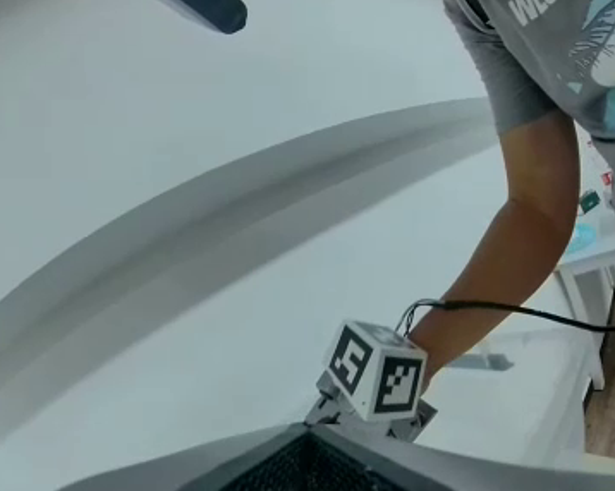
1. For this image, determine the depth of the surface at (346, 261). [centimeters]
61.2 centimeters.
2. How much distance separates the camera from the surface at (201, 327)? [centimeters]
46.7 centimeters.
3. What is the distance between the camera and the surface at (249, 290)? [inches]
20.5 inches.
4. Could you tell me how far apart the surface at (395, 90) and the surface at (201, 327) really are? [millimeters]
698 millimeters.
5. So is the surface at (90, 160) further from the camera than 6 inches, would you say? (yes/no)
Yes.
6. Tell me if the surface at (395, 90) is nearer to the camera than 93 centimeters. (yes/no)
Yes.
